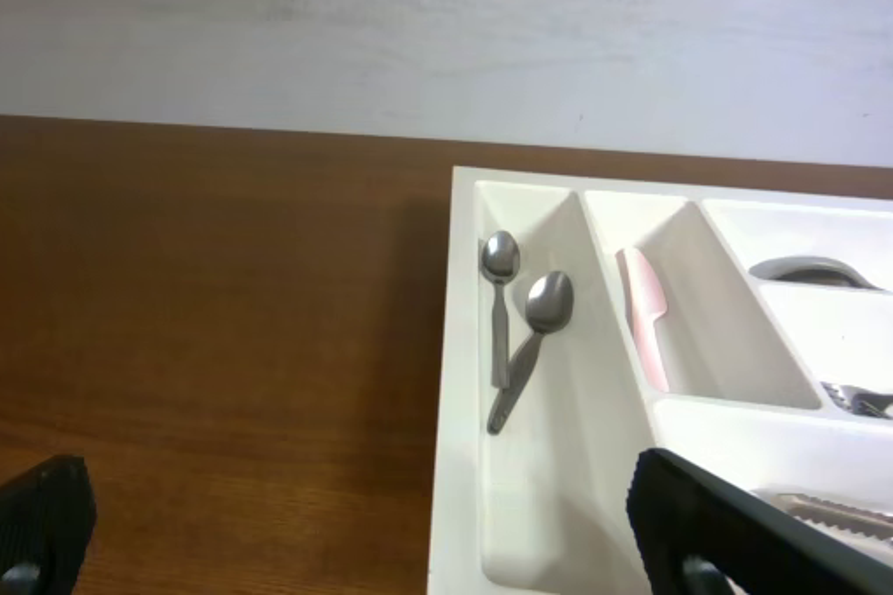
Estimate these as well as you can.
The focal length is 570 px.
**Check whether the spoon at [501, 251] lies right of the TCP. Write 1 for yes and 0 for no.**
1

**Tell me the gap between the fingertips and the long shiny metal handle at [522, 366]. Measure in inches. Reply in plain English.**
The long shiny metal handle at [522, 366] is located 10.3 inches from the end effector's fingertips.

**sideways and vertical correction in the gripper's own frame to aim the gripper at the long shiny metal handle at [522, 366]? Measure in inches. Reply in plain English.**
Aligning the claw with the long shiny metal handle at [522, 366] in the gripper frame takes 3.7 inches right and 4.8 inches down.

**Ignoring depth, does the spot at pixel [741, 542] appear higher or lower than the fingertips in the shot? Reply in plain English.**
In the shot, the spot at pixel [741, 542] appears lower than the fingertips.

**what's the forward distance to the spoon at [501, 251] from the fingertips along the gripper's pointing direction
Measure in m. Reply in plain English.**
Moving straight along its axis, the tool tip reaches the level of the spoon at [501, 251] after 0.304 metres.

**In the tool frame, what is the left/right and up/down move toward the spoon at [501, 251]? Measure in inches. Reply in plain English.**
The in-plane displacement from the gripper axis to the spoon at [501, 251] amounts to 3.8 inches right and 3.4 inches down.

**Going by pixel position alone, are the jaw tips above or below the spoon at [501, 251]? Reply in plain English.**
In the camera image, the jaw tips are below the spoon at [501, 251].

